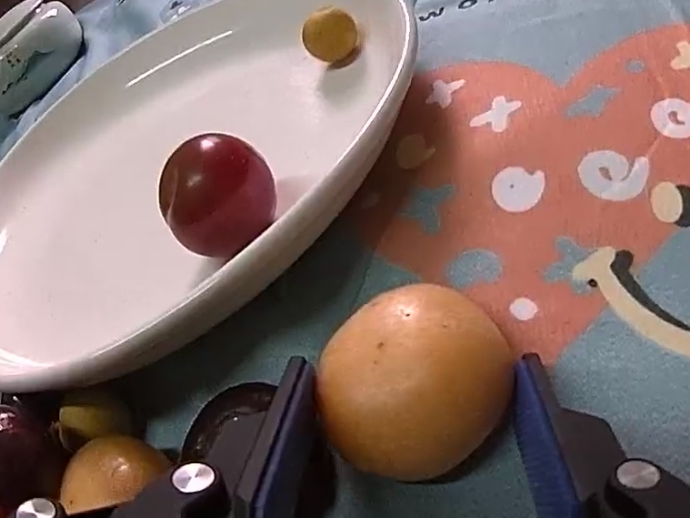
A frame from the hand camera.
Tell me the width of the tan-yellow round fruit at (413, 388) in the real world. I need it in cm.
Approx. 4.4 cm

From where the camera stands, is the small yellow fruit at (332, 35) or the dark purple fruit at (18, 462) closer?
The dark purple fruit

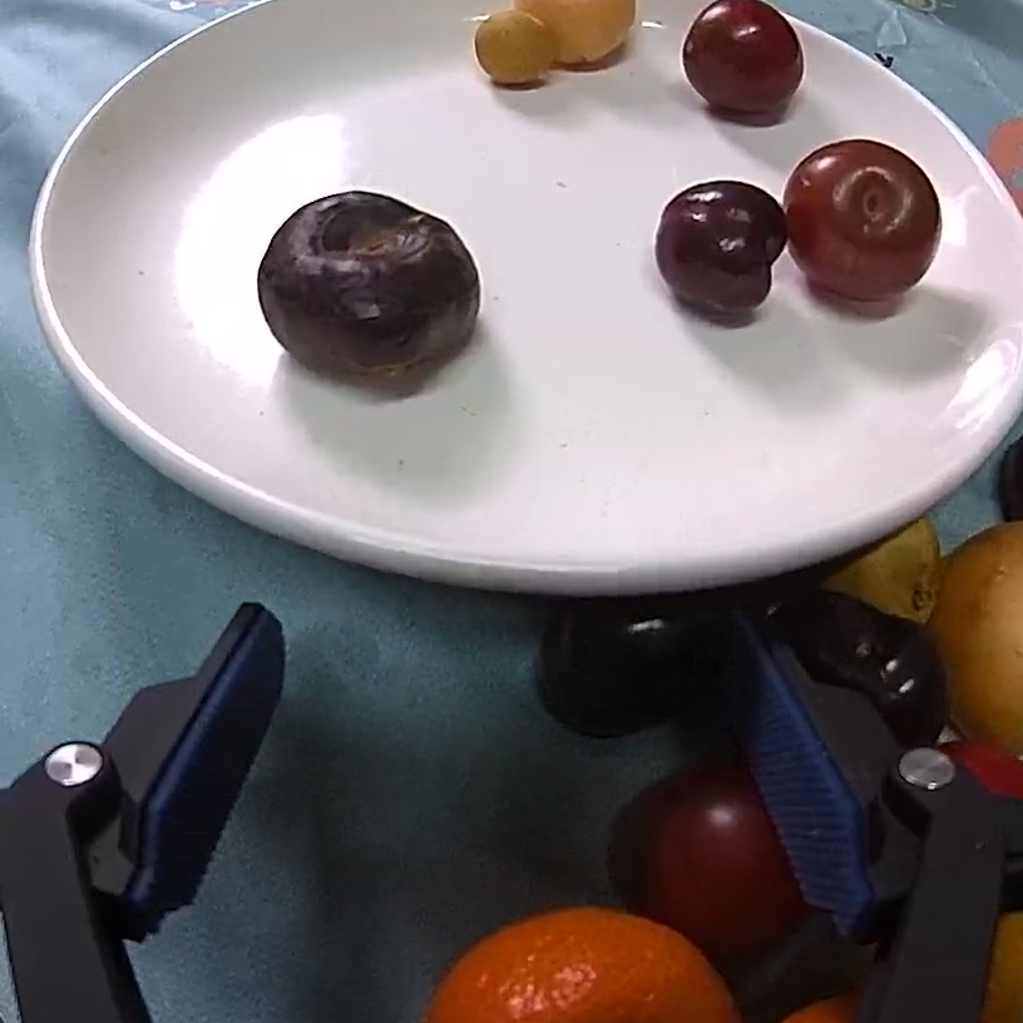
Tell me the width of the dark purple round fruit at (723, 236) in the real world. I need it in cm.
Approx. 2.7 cm

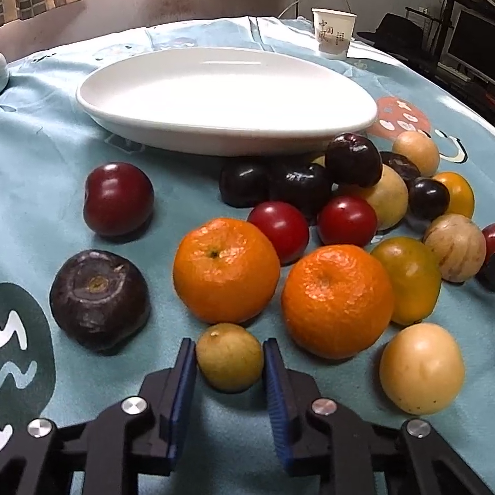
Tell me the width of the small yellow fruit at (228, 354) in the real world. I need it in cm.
Approx. 2.5 cm

